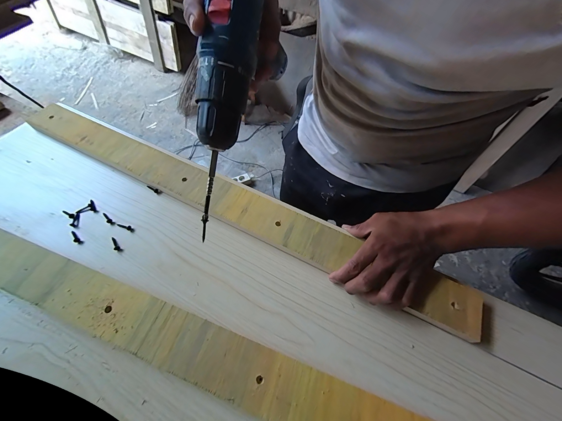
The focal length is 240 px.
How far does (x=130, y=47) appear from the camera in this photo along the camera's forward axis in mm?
1920

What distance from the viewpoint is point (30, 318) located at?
29.6 cm

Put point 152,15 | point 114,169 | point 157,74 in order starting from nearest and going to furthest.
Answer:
point 114,169
point 152,15
point 157,74

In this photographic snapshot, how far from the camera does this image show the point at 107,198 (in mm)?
384

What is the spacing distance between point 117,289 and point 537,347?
513 millimetres

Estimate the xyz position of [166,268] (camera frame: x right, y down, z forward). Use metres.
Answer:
(-0.157, 0.079, 0.328)

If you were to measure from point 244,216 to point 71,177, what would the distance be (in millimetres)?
309

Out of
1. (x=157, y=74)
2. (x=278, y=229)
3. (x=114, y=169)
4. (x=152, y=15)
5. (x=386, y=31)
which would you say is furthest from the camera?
(x=157, y=74)

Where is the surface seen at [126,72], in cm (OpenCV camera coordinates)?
(-120.3, -107.3, 186.2)

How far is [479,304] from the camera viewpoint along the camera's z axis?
11.83 inches

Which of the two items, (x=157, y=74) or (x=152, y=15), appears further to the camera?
(x=157, y=74)

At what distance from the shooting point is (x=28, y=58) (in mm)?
1868

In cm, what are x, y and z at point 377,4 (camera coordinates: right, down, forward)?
(7.8, -16.6, 19.3)

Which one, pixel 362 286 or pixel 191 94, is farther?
pixel 191 94

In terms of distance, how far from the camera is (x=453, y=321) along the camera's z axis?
0.286m

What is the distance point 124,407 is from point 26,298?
17.9cm

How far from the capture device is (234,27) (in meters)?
0.193

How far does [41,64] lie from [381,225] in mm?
2753

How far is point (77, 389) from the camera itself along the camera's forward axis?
261 mm

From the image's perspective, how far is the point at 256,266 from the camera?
1.121 feet

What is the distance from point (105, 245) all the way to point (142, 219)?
0.195 feet

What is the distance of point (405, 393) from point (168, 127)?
1.782 metres

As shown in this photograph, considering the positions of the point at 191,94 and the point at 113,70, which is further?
the point at 113,70
